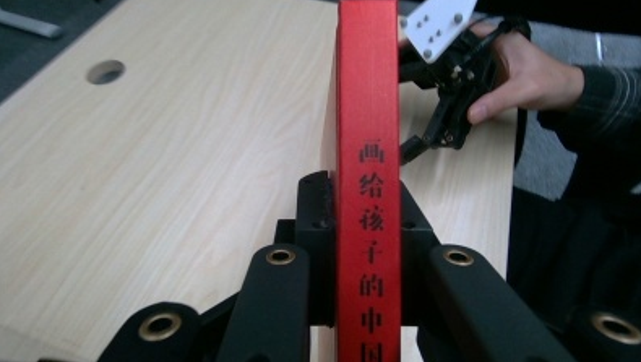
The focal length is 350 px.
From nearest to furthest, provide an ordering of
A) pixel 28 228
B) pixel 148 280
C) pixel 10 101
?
pixel 148 280
pixel 28 228
pixel 10 101

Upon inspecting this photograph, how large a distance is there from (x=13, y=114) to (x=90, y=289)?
10.67 inches

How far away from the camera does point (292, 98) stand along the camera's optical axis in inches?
17.02

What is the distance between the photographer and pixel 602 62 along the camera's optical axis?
4.786 ft

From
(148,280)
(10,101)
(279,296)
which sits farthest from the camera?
(10,101)

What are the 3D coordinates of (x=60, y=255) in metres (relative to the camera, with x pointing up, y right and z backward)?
(-0.069, -0.242, -0.323)

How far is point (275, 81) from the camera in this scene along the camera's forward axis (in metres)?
0.449

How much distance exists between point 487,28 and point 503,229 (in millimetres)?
184

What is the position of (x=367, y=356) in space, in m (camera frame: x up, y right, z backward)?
(-0.034, 0.009, -0.069)

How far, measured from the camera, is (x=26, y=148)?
39.2 cm

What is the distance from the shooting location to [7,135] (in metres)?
0.403

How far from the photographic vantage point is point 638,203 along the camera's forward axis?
40.2cm

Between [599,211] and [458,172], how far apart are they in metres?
0.200

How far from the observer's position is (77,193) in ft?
1.179

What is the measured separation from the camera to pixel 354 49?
0.075m

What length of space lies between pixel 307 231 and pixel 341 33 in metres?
0.044

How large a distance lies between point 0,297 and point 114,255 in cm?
9.5

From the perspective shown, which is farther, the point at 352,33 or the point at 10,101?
the point at 10,101

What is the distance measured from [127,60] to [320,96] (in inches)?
10.75

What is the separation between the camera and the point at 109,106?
16.80 inches

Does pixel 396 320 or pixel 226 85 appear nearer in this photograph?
pixel 396 320

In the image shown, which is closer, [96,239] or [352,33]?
[352,33]

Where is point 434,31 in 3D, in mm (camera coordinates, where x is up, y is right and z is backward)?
(119, 90, -279)
